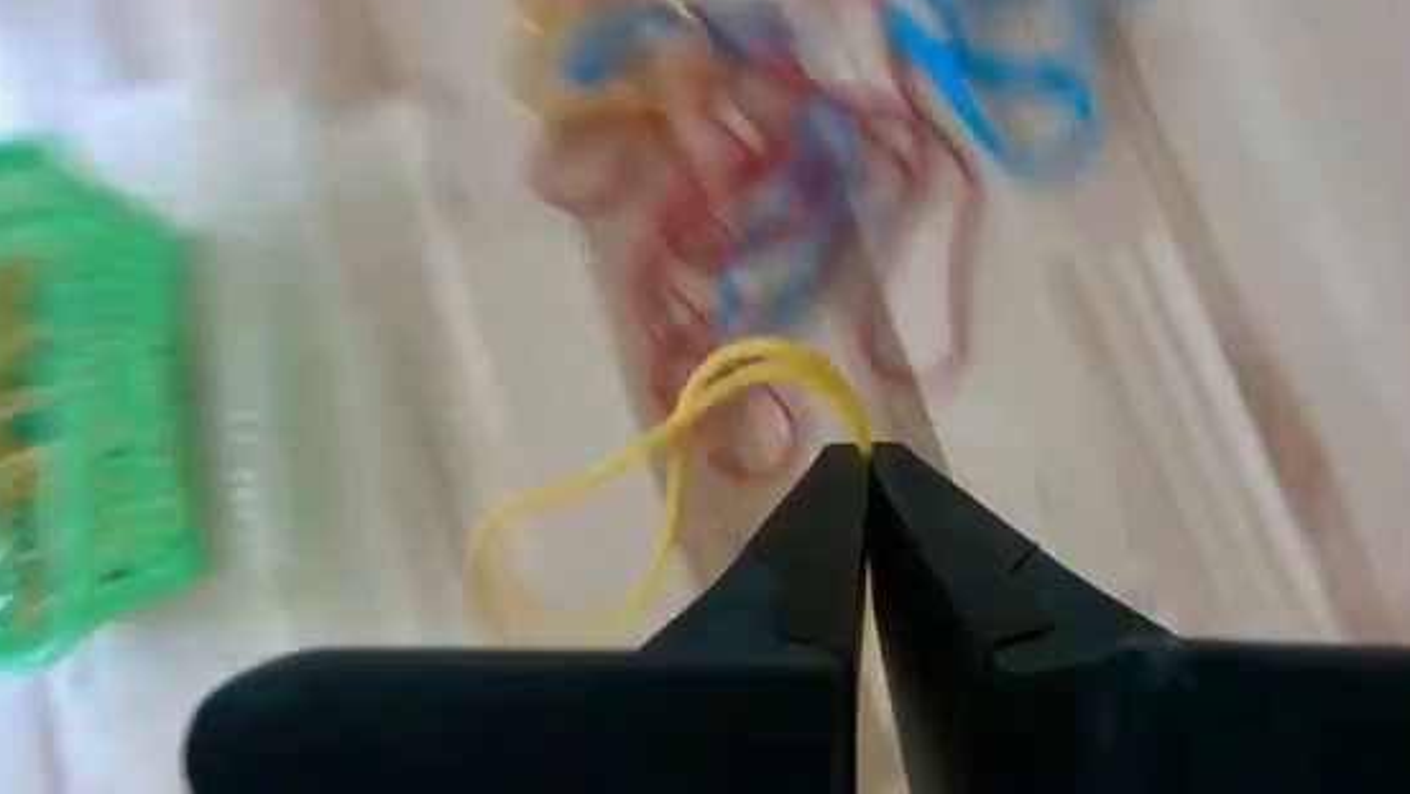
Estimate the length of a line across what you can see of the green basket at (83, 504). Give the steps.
Physical span ≈ 13.6 cm
Edge pixels: (85, 177), (85, 634)
Apparent span = 634 - 177 = 457 px
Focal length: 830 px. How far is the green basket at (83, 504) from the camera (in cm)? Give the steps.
Depth = focal length × physical span / apparent span = 830 × 13.6 / 457 = 24.7 cm
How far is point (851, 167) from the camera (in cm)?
26.6
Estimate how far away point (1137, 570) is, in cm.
23.9
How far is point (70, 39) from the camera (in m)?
0.312
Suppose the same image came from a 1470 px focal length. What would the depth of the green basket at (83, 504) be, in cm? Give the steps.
Depth = focal length × physical span / apparent span = 1470 × 13.6 / 457 = 43.7 cm
